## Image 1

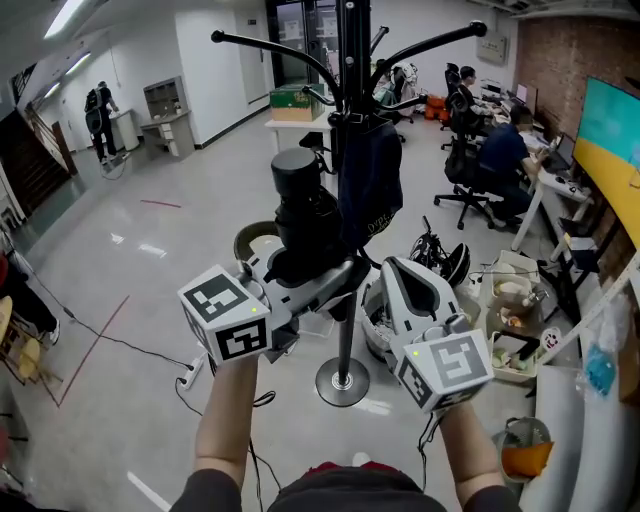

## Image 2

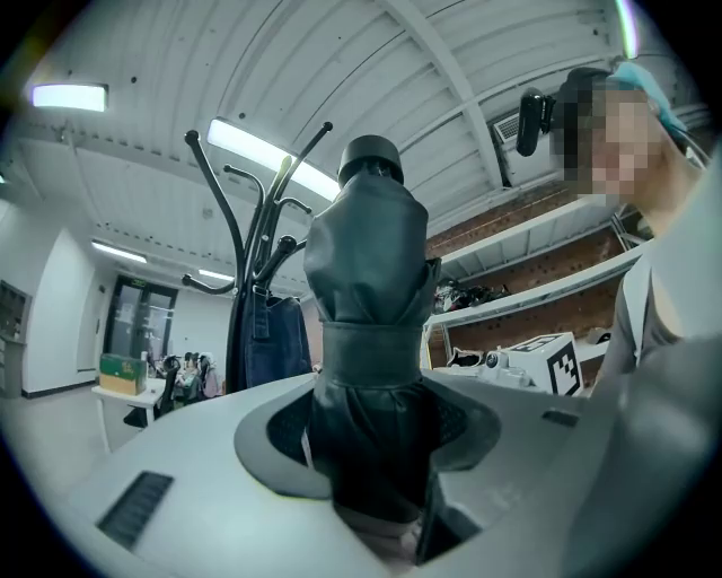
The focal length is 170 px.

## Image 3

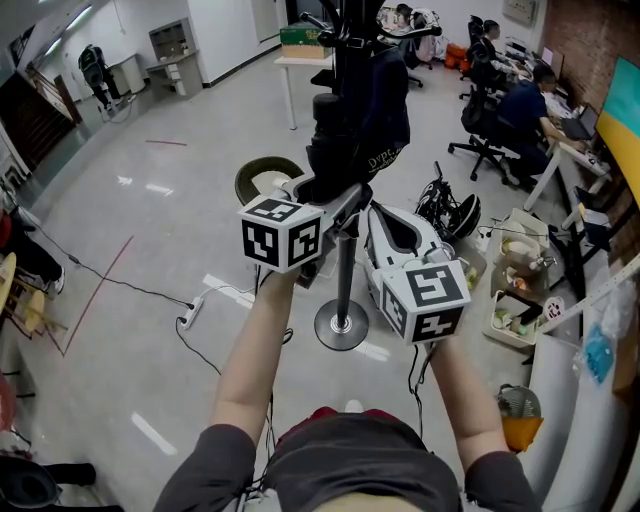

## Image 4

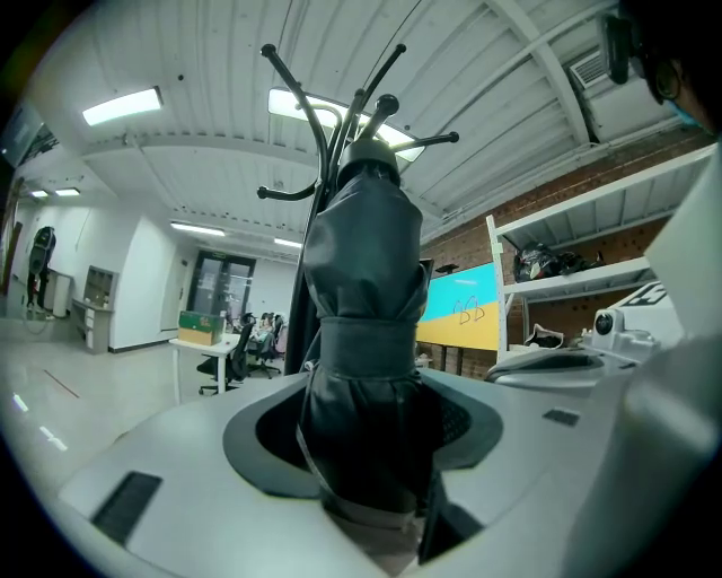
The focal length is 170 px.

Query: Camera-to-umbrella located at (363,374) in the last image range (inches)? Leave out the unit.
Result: 3.0
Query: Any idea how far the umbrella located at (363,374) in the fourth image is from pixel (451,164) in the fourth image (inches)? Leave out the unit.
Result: 88.9
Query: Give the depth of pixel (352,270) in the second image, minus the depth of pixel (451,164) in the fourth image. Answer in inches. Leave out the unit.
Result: -57.4
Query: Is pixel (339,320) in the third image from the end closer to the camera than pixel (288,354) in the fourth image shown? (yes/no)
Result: yes
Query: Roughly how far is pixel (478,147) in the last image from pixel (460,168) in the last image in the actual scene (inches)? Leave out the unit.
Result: 13.3
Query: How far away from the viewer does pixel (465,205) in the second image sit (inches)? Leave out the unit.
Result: 65.2
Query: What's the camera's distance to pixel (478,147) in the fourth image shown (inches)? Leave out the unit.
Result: 48.2
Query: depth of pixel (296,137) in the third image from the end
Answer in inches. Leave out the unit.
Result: 44.3
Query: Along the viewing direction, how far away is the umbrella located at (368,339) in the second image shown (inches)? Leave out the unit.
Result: 3.0
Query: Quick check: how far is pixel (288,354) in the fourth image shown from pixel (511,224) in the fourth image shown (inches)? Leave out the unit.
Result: 55.5
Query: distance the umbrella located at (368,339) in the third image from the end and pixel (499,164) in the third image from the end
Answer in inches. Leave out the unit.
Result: 86.4
